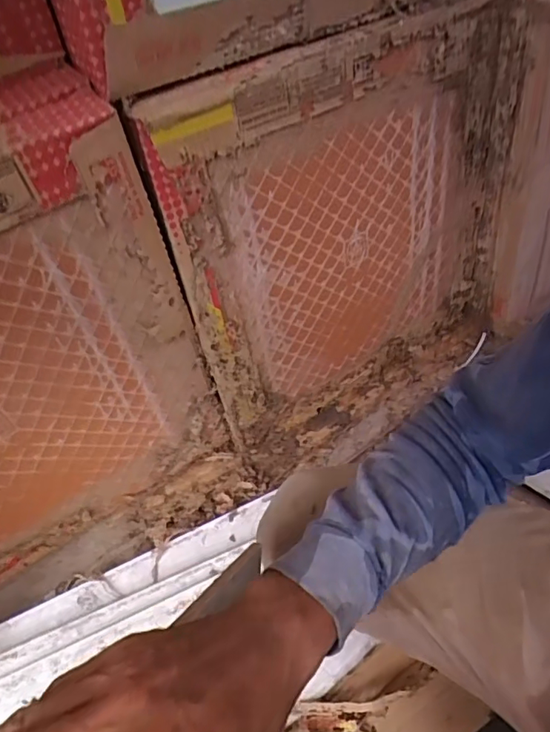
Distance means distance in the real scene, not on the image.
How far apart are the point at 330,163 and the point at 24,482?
0.547m

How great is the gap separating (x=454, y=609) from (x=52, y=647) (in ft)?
1.700

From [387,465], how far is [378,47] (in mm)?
493

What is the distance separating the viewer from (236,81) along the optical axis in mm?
560

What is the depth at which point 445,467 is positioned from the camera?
14.76 inches

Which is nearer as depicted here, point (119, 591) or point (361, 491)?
point (361, 491)

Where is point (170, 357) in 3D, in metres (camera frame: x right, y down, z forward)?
(-0.135, -0.010, 0.703)

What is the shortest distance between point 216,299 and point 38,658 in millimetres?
501

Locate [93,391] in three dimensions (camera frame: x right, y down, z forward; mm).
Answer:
(-221, 31, 657)

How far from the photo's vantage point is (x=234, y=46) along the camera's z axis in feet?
1.827

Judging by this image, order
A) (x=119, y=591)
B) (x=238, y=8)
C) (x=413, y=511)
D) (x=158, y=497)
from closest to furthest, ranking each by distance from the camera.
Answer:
(x=413, y=511), (x=238, y=8), (x=119, y=591), (x=158, y=497)

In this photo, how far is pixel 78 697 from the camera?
0.241 m

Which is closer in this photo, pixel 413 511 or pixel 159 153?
pixel 413 511

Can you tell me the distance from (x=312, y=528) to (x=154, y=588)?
0.461 m

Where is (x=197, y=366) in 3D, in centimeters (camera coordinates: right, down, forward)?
(-10.5, 0.2, 73.7)

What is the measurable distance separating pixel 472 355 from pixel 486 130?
0.370m

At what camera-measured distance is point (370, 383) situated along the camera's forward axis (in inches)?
36.99

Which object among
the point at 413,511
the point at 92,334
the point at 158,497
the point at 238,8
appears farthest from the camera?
the point at 158,497

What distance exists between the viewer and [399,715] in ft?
2.149

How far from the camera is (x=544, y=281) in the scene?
94.5 centimetres

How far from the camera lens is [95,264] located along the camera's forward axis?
0.567 meters

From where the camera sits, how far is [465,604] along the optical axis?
1.391 ft

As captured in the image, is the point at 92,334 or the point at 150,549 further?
the point at 150,549
